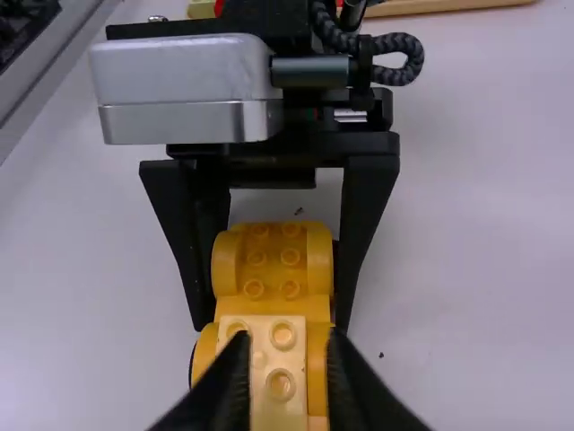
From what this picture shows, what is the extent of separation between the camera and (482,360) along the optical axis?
15.3 cm

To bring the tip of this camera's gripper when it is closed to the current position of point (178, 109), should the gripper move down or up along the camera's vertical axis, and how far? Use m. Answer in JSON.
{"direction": "up", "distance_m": 0.060}

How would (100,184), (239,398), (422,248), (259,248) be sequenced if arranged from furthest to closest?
(100,184), (422,248), (259,248), (239,398)

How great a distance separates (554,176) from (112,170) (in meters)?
0.294

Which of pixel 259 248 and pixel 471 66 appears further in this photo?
pixel 471 66

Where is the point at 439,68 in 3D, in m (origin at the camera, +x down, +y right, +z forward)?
(-0.127, 0.127, 0.295)

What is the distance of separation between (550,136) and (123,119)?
265 mm

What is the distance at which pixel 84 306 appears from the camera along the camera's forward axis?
0.618 ft

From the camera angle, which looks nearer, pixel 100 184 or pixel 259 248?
pixel 259 248

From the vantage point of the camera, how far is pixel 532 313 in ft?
0.536

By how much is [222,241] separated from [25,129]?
0.821 ft

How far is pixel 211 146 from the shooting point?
143 millimetres

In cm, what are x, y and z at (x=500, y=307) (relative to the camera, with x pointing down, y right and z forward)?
(4.2, 10.1, 16.7)

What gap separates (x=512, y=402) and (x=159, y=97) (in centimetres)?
17.1

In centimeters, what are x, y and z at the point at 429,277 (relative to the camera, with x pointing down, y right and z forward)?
(3.0, 7.2, 17.9)

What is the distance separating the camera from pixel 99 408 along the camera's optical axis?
0.156m

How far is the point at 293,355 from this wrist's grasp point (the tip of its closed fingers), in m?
0.032

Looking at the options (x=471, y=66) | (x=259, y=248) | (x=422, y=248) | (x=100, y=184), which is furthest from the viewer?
(x=471, y=66)

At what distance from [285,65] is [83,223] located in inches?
7.74

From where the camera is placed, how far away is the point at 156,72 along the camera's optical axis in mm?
78

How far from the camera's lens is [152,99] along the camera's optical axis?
0.080 metres

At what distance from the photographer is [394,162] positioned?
0.130 meters

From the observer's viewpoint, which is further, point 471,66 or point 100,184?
point 471,66

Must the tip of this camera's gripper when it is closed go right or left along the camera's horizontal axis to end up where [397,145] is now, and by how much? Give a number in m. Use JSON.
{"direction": "right", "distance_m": 0.041}

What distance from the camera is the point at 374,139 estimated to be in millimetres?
131

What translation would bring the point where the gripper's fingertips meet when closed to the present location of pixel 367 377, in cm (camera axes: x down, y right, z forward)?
(-0.5, 1.4, -2.9)

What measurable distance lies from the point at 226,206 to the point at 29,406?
0.428 ft
